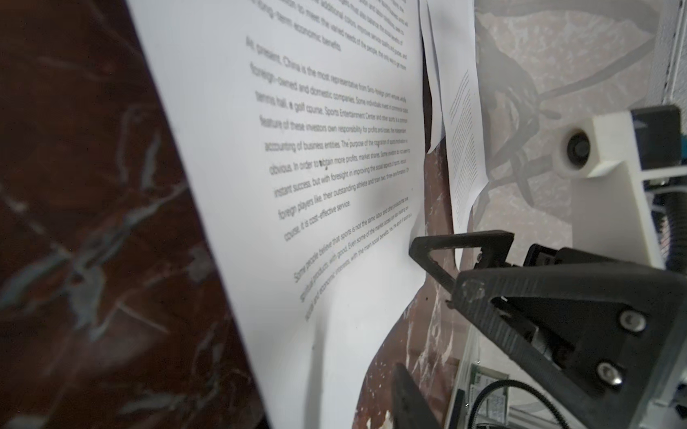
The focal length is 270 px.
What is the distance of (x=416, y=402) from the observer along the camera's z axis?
0.072 metres

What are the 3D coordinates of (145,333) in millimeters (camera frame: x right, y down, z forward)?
(-45, 25, 63)

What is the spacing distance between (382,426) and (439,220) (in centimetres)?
17.6

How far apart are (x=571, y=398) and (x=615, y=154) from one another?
116 millimetres

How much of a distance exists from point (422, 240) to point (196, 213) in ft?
0.548

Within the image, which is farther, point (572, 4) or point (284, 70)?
point (572, 4)

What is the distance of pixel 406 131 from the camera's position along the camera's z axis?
19.4 cm

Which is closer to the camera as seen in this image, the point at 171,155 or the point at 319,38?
the point at 171,155

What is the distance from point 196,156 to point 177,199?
0.037ft

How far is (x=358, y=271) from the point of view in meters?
0.142

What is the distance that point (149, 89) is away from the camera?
6.3cm

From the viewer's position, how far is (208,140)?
73 millimetres

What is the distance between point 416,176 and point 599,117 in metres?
0.108

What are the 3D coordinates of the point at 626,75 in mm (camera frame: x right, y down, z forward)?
(389, -178, 373)

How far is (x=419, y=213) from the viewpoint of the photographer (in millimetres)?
224

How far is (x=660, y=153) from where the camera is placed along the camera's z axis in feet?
0.452

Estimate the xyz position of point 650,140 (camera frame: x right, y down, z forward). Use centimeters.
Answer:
(15.8, -3.5, 13.8)

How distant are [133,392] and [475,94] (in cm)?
50.6

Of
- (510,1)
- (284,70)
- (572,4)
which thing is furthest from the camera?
(510,1)

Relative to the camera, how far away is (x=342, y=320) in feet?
0.426

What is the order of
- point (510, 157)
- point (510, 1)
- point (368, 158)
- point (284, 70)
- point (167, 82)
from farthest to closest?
point (510, 157) → point (510, 1) → point (368, 158) → point (284, 70) → point (167, 82)

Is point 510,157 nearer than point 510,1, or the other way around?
point 510,1

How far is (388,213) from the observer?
0.562ft
